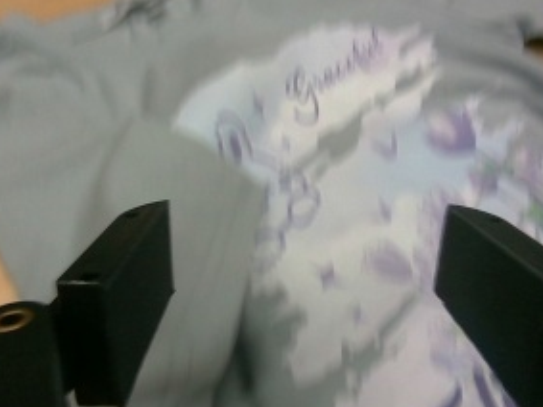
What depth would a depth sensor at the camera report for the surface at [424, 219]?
20.9 centimeters, roughly.
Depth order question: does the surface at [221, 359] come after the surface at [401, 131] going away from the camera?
no
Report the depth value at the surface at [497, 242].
Roughly 6.8 centimeters from the viewpoint.
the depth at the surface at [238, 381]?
Around 16.4 centimeters.
